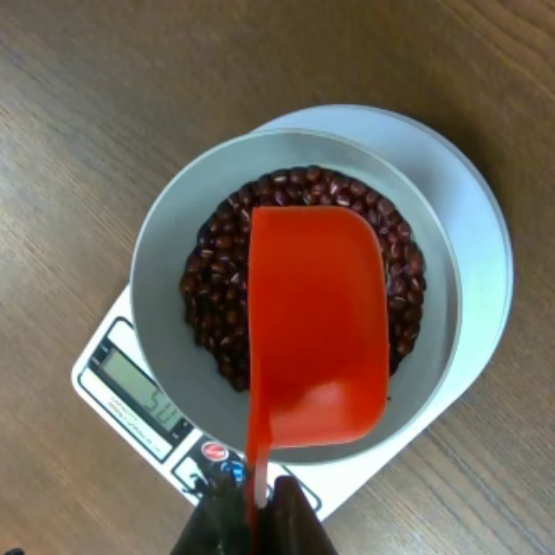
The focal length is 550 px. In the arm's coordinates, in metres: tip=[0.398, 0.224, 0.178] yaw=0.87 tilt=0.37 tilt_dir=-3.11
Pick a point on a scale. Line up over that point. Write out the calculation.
Scale: at (118, 389)
Where the gripper would land: (360, 315)
Offset right in the image ~ -0.129 m
Offset up in the image ~ -0.045 m
Image right, in the arm's axes = (cos(yaw), sin(yaw)) = (cos(0.87), sin(0.87)) = (0.645, 0.764)
Image up, in the arm's axes = (-sin(yaw), cos(yaw)) = (-0.764, 0.645)
Move = offset right * image right + offset up * image up = -0.129 * (0.645, 0.764) + (-0.045) * (-0.764, 0.645) = (-0.049, -0.128) m
Goal = tip + move = (0.398, 0.224) + (-0.049, -0.128) = (0.349, 0.096) m
Length of the move = sqrt((-0.049)**2 + (-0.128)**2) = 0.137 m
Lined up before moving (within 0.02 m)? 0.137 >= 0.02, so no
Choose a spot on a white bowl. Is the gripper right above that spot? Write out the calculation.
White bowl: at (263, 152)
Where the gripper would land: (360, 315)
Offset right in the image ~ -0.030 m
Offset up in the image ~ 0.073 m
Image right, in the arm's axes = (cos(yaw), sin(yaw)) = (cos(0.87), sin(0.87)) = (0.645, 0.764)
Image up, in the arm's axes = (-sin(yaw), cos(yaw)) = (-0.764, 0.645)
Move = offset right * image right + offset up * image up = -0.030 * (0.645, 0.764) + 0.073 * (-0.764, 0.645) = (-0.075, 0.024) m
Goal = tip + move = (0.398, 0.224) + (-0.075, 0.024) = (0.323, 0.248) m
Length of the move = sqrt((-0.075)**2 + 0.024**2) = 0.079 m
Lined up (within 0.02 m)? 0.079 >= 0.02, so no
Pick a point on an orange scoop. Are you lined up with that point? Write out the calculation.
Orange scoop: at (315, 296)
Where the gripper would land: (360, 315)
Offset right in the image ~ 0.004 m
Offset up in the image ~ 0.034 m
Image right, in the arm's axes = (cos(yaw), sin(yaw)) = (cos(0.87), sin(0.87)) = (0.645, 0.764)
Image up, in the arm's axes = (-sin(yaw), cos(yaw)) = (-0.764, 0.645)
Move = offset right * image right + offset up * image up = 0.004 * (0.645, 0.764) + 0.034 * (-0.764, 0.645) = (-0.023, 0.025) m
Goal = tip + move = (0.398, 0.224) + (-0.023, 0.025) = (0.375, 0.249) m
Length of the move = sqrt((-0.023)**2 + 0.025**2) = 0.034 m
Lined up (within 0.02 m)? 0.034 >= 0.02, so no
